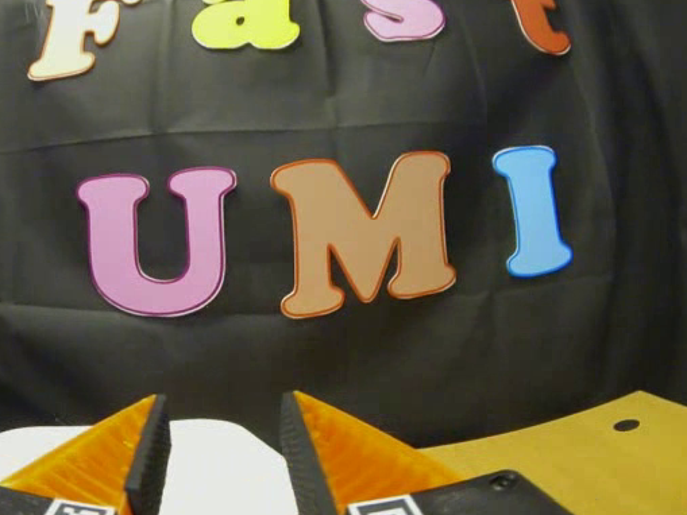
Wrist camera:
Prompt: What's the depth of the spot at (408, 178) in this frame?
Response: Approx. 76.5 cm.

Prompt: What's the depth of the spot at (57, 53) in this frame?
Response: Approx. 65.3 cm.

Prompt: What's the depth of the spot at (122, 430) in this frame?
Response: Approx. 10.6 cm.

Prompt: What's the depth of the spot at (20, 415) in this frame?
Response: Approx. 64.7 cm.

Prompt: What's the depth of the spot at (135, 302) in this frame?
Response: Approx. 69.3 cm.

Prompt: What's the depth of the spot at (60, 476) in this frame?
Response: Approx. 7.3 cm.

